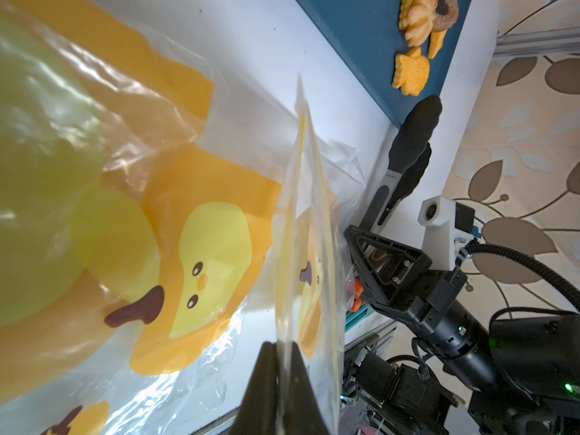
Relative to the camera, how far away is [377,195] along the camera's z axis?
28.8 centimetres

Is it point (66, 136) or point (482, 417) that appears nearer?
point (66, 136)

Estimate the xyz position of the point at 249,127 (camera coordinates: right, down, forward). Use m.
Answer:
(-0.024, -0.050, 0.143)

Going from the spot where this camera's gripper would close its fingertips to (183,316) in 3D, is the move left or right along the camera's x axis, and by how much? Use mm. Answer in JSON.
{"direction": "left", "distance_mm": 56}

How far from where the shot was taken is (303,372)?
0.251ft

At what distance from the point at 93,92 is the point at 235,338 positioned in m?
0.179

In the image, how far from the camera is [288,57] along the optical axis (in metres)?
0.150

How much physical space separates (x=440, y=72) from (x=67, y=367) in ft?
1.533

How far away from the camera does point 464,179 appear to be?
67.2 centimetres

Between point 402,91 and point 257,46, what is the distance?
0.667 ft

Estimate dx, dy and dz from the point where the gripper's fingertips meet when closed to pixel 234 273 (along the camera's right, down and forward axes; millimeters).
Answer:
(-33, -15, 63)

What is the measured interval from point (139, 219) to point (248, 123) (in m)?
0.080

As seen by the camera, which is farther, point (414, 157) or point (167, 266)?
point (414, 157)

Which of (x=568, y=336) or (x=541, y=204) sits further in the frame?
(x=541, y=204)

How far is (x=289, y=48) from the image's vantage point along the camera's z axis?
149mm

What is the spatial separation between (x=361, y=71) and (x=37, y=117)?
0.215m

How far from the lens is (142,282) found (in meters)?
0.105

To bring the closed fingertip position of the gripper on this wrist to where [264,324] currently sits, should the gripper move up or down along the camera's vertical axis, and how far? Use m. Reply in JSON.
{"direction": "down", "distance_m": 0.041}

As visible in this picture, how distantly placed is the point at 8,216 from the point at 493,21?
2.572 ft

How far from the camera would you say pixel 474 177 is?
0.661 metres

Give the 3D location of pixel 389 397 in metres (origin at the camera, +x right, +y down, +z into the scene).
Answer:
(0.161, 0.273, 0.401)

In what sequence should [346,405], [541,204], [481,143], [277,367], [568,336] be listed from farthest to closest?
[481,143]
[541,204]
[346,405]
[568,336]
[277,367]

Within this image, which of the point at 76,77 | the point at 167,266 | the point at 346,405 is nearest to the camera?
the point at 76,77

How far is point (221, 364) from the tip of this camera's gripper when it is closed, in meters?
0.123

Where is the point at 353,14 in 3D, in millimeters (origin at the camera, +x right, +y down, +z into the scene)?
(46, -140, 180)

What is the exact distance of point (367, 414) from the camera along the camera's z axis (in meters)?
0.412

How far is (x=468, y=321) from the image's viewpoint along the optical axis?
0.255 m
